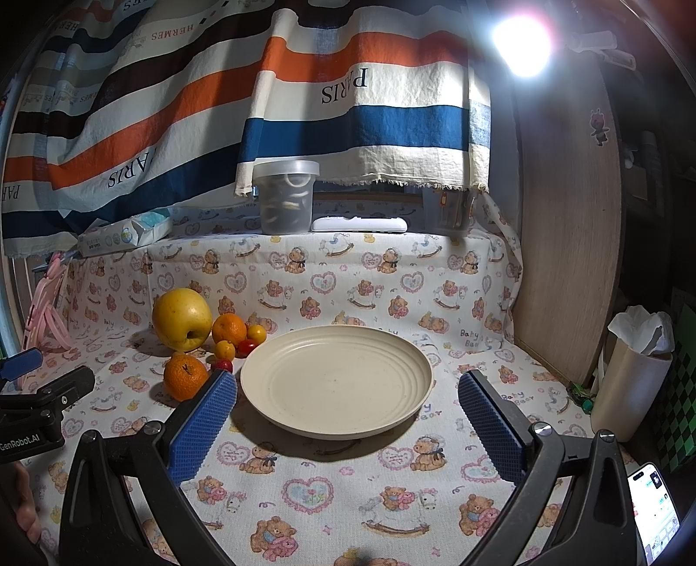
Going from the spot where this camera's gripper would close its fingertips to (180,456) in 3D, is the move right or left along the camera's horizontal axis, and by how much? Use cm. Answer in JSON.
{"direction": "left", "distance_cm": 5.1}

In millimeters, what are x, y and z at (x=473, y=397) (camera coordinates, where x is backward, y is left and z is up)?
(-89, -48, -40)

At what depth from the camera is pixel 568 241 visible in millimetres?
267

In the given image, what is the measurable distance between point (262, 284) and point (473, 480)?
34.9 centimetres

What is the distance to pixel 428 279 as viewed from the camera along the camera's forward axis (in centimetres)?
39.2

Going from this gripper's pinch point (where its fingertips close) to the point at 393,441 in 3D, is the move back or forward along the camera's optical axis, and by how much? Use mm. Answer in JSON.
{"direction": "forward", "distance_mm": 67}

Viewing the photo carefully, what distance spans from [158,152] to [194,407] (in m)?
0.444

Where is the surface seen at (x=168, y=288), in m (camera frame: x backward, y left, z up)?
(-0.366, 0.294, 0.009)

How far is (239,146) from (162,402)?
0.379 meters

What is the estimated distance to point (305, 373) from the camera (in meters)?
0.281

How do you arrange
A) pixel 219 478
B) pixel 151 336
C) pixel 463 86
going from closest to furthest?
pixel 219 478
pixel 463 86
pixel 151 336

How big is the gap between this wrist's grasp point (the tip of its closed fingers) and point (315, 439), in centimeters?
11.3

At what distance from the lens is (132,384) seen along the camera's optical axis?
0.230 m

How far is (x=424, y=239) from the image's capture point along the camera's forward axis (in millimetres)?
374

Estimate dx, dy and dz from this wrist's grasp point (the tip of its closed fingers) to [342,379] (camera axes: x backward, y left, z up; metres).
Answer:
(-0.145, 0.007, -0.055)

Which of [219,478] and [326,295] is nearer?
[219,478]

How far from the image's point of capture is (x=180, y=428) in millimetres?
63

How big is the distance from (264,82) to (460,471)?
488 mm

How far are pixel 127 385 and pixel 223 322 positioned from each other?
16.0 cm

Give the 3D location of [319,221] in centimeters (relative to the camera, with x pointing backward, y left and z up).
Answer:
(-38.6, 4.4, 10.7)

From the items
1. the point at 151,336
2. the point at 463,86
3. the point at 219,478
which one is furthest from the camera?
the point at 151,336

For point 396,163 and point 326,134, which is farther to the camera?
point 326,134

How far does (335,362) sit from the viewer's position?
0.991 feet

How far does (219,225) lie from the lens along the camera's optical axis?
44.5cm

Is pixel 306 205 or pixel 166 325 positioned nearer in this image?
pixel 166 325

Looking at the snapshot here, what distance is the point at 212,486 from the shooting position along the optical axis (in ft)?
0.453

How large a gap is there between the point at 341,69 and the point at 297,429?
0.492m
